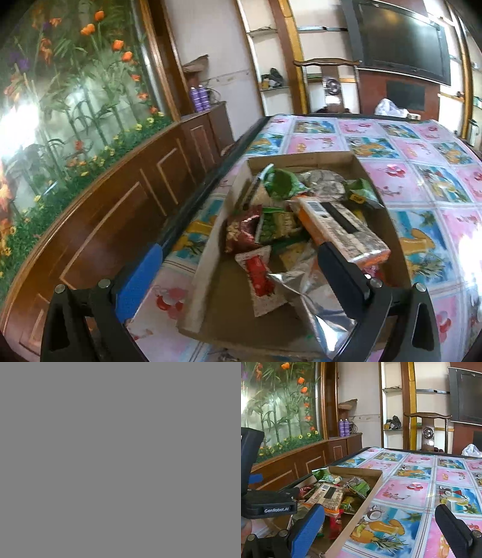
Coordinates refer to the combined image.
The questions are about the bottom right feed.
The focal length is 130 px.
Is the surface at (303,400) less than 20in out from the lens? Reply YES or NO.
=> NO.
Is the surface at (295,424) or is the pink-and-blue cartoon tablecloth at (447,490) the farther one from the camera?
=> surface at (295,424)
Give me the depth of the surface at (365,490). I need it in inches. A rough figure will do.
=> 12
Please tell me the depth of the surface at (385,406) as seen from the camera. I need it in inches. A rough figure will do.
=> 62
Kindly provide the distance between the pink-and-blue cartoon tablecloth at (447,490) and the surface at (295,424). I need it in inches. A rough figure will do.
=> 54
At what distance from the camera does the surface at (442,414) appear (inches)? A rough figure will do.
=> 54
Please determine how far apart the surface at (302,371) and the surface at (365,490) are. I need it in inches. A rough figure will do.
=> 57
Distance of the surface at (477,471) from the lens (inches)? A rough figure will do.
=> 15
